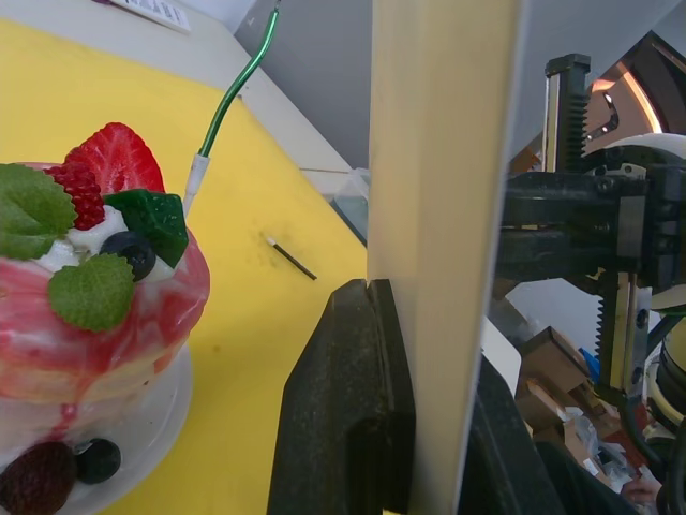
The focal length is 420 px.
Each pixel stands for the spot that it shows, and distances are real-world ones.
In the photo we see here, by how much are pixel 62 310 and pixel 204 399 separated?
0.11 meters

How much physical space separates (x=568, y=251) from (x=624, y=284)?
0.03m

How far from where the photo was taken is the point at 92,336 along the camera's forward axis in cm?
11.4

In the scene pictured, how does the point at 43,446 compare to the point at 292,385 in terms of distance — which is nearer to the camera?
the point at 292,385

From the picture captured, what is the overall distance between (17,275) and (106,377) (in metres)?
0.04

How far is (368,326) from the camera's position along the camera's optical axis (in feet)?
0.23

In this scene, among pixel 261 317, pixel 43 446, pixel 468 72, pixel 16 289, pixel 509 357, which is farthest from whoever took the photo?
pixel 509 357

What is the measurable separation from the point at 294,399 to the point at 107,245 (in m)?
0.08

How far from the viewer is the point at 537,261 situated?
0.393ft

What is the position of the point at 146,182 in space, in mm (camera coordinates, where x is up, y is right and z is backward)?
(26, -68, -145)

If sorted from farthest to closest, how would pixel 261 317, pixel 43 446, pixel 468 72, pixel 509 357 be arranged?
pixel 509 357
pixel 261 317
pixel 43 446
pixel 468 72

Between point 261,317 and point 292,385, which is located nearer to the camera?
point 292,385

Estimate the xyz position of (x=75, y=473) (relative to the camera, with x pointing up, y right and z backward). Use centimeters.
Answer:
(-6.7, -8.4, -13.1)

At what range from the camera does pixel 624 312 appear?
0.442 feet

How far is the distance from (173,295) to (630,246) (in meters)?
0.14

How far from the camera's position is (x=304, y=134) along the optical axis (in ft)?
2.16

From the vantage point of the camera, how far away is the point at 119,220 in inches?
4.95

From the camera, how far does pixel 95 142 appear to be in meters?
0.14

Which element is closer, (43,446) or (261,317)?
(43,446)

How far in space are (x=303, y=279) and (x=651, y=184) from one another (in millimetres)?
241

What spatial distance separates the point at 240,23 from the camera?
0.81m

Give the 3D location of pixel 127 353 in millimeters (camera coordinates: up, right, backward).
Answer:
(-27, -62, -121)

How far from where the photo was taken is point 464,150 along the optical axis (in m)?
0.05
